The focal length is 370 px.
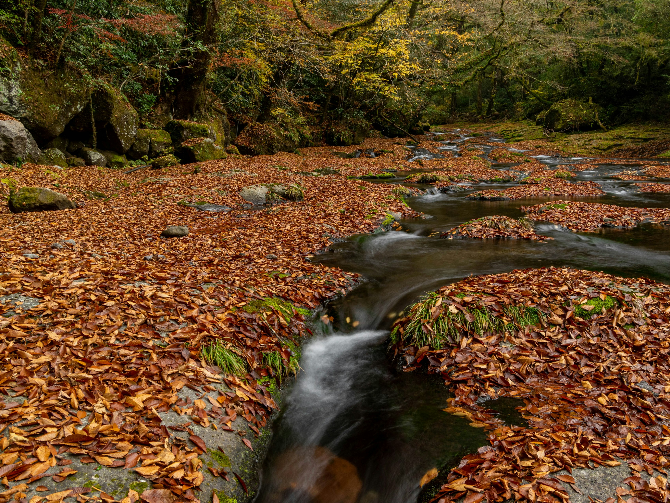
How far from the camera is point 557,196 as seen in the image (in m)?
14.9

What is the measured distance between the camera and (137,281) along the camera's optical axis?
16.0ft

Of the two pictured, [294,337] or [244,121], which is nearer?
[294,337]

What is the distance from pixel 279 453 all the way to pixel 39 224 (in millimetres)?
7663

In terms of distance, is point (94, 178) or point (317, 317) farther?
point (94, 178)

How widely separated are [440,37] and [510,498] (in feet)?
122

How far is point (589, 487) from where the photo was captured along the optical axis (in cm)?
262

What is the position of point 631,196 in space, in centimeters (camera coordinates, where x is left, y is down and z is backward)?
(-1170, -215, -1432)

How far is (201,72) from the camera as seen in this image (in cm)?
1752

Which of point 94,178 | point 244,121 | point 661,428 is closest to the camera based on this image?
point 661,428

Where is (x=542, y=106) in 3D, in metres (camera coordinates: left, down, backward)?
(-20.48, -14.25, -35.87)

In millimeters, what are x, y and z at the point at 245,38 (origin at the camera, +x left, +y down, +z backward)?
(4535, -10825, -18631)

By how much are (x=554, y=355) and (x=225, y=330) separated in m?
3.92

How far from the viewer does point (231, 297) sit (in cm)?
506

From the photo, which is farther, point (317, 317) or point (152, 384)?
point (317, 317)

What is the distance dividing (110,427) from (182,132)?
652 inches

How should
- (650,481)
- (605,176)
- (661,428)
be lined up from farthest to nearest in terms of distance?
(605,176) > (661,428) > (650,481)

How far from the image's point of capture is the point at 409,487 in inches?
124

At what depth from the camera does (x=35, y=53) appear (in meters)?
11.9

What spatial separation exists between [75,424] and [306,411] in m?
2.25

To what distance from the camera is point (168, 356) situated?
3725 millimetres

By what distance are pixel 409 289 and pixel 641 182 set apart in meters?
16.9

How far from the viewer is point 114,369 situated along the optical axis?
3.34m
